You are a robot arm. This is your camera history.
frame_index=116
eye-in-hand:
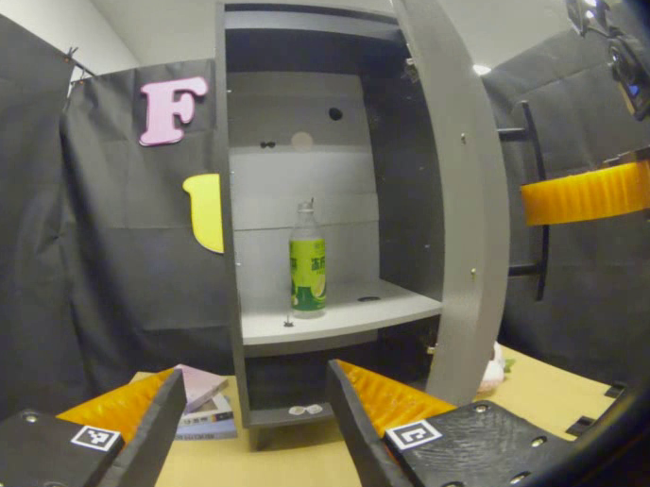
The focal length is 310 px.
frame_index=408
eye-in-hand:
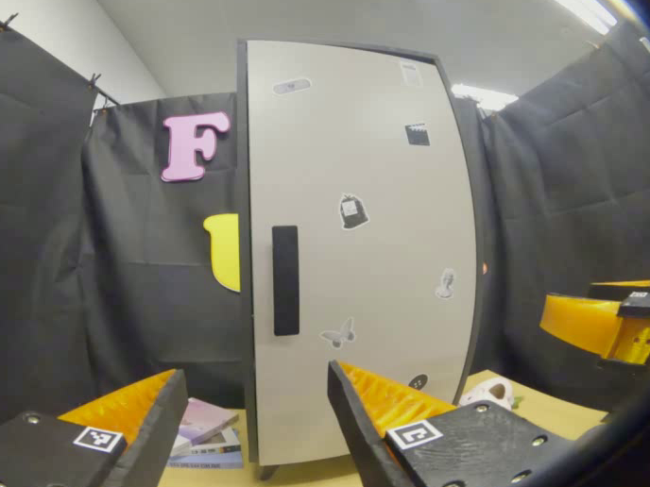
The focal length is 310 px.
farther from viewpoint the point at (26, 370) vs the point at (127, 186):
point at (127, 186)
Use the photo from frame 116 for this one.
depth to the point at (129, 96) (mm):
980
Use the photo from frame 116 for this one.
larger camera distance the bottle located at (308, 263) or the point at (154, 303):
point at (154, 303)
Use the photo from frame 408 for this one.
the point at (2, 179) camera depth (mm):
483
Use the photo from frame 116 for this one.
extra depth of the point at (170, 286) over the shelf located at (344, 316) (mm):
431
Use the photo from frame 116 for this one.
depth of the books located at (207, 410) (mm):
627
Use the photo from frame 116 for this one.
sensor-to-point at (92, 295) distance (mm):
868
